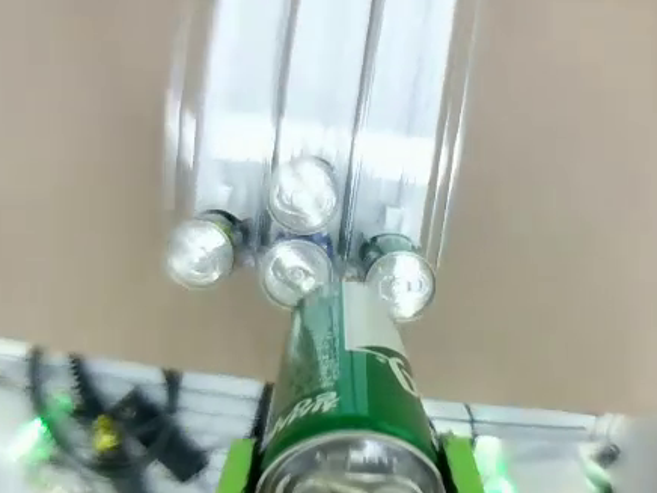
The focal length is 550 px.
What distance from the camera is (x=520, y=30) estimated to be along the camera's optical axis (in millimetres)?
473

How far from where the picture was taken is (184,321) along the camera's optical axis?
535 millimetres

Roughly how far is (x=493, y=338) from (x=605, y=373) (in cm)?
14.6

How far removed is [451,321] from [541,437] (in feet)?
1.076

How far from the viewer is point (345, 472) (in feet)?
0.364

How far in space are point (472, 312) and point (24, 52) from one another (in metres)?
0.530

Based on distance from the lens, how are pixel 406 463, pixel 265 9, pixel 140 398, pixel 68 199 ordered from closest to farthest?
pixel 406 463, pixel 265 9, pixel 68 199, pixel 140 398

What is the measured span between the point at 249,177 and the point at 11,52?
0.962 ft

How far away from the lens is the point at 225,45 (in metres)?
0.472

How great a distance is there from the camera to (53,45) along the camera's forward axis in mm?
478

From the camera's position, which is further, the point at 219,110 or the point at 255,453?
the point at 219,110

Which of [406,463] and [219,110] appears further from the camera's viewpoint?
[219,110]

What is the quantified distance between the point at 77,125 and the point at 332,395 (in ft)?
1.545

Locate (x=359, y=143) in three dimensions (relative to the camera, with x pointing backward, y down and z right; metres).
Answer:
(-0.491, -0.093, 0.027)

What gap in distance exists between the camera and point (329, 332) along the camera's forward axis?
6.74 inches

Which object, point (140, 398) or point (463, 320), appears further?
point (140, 398)

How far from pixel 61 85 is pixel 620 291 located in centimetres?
61.3

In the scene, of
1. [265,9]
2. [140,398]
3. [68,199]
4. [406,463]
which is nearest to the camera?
[406,463]

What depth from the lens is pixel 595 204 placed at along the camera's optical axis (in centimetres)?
50.7

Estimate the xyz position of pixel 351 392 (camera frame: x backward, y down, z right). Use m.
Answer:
(-0.127, 0.035, 0.005)

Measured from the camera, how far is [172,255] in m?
0.393

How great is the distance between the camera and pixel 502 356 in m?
0.541

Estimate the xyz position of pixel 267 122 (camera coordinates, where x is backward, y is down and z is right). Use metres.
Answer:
(-0.488, -0.112, -0.056)
